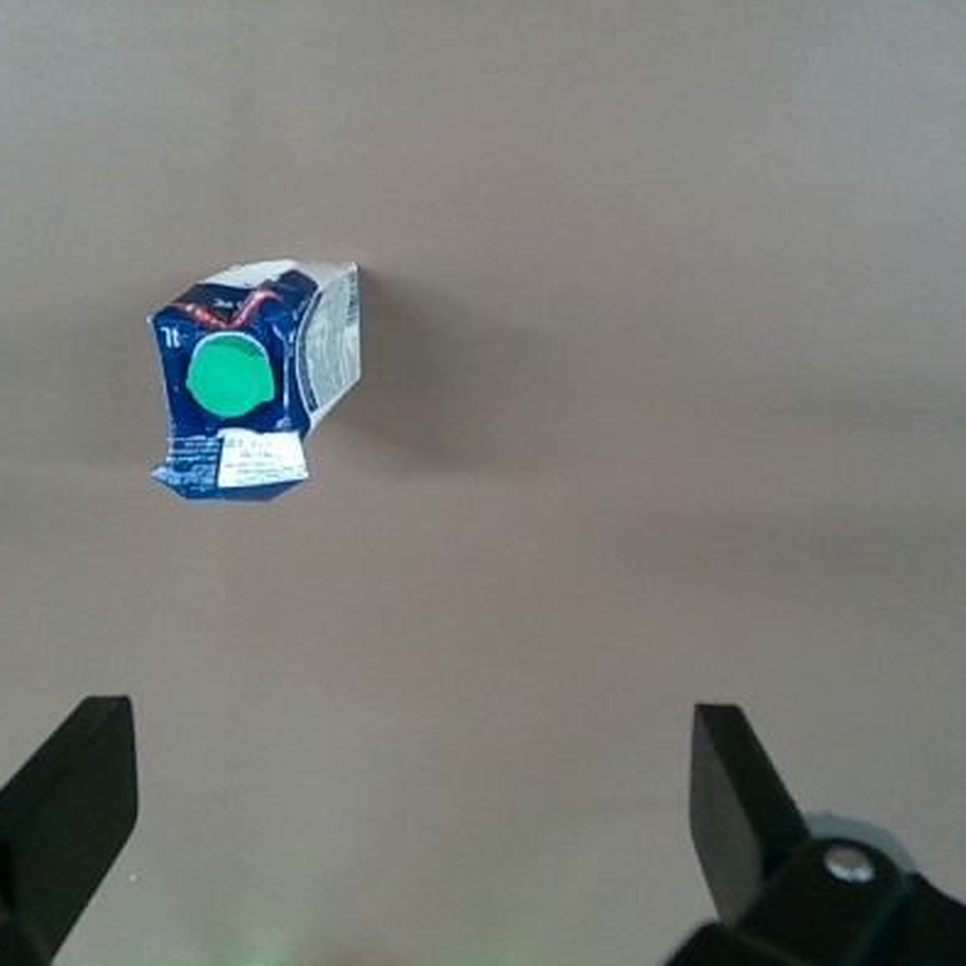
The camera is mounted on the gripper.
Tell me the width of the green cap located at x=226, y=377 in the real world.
3.5 centimetres

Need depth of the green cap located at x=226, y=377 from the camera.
37.4 centimetres

